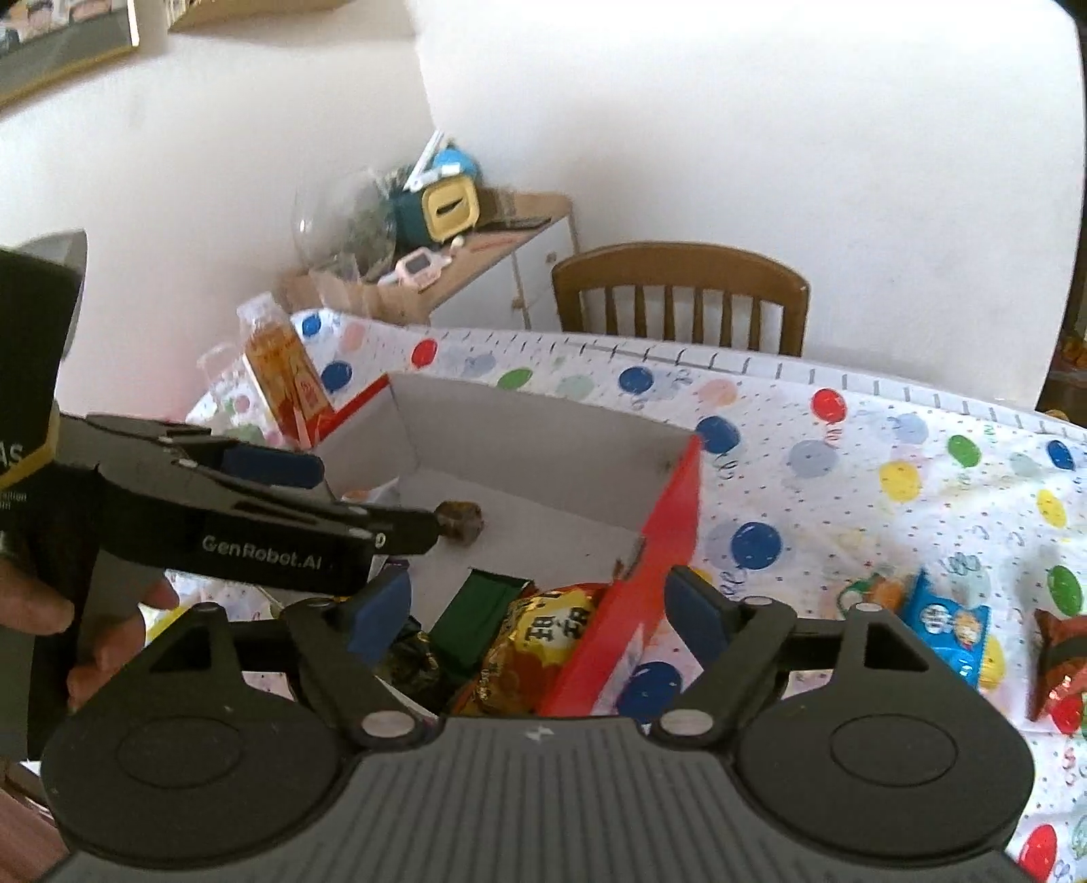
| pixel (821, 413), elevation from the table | 0.000 meters |
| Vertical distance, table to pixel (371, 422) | 0.073 meters |
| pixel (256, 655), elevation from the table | 0.228 meters |
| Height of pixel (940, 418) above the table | 0.000 meters |
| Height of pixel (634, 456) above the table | 0.074 meters |
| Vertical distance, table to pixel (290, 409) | 0.052 meters |
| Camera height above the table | 0.298 meters |
